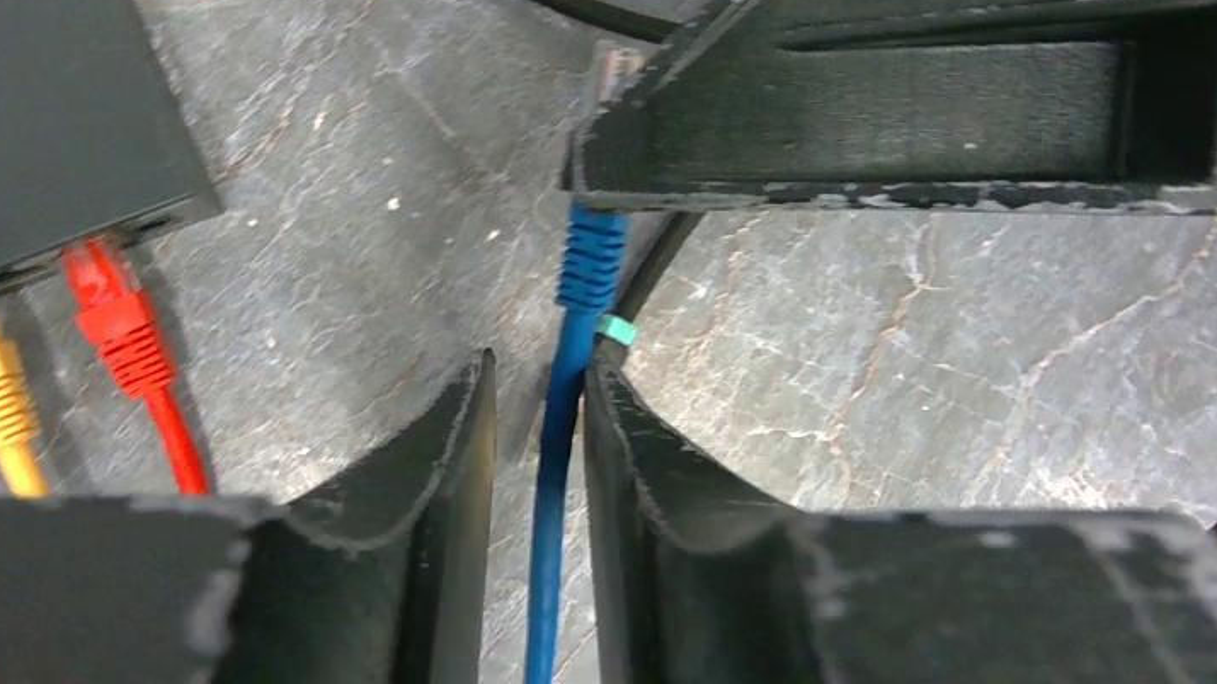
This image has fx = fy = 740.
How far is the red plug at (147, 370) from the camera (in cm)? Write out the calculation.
Actual span ≈ 5.8 cm
Opposite edges: (74, 243), (203, 467)
Span in pixels = √((203 - 74)² + (467 - 243)²) = 258 px
Distance from the camera = focal length × actual span / span in pixels = 740 × 5.8 / 258 = 16.6 cm
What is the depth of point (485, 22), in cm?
19.2
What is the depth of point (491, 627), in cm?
18.2
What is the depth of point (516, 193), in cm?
19.1
